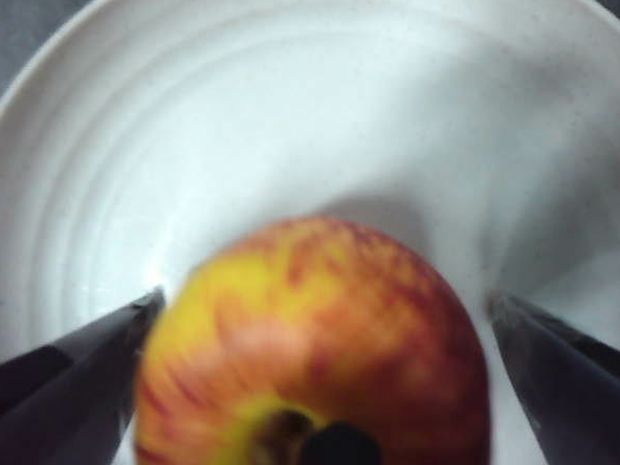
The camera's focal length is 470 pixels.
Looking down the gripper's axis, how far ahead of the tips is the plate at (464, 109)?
0.009 m
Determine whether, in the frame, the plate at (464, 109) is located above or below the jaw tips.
Above
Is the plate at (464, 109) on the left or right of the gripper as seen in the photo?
Right
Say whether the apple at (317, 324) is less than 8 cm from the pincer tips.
Yes
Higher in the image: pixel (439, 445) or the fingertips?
The fingertips
